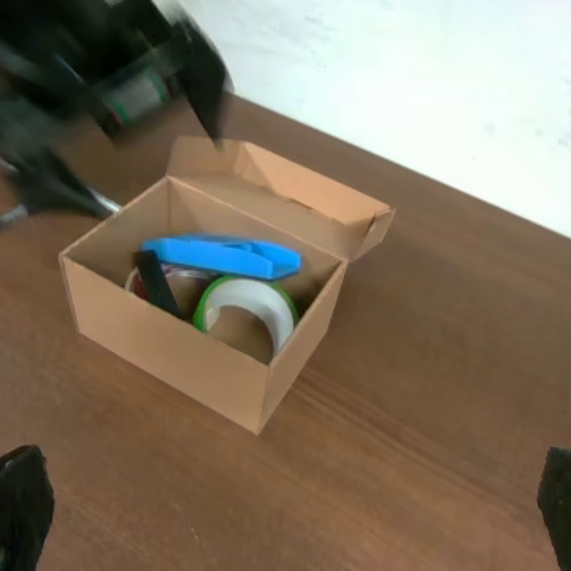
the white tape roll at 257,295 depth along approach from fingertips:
0.341 metres
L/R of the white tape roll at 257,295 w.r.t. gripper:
left
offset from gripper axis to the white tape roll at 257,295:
left: 0.040 metres, down: 0.129 metres
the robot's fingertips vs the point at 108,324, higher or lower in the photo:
lower
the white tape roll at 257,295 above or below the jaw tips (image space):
above
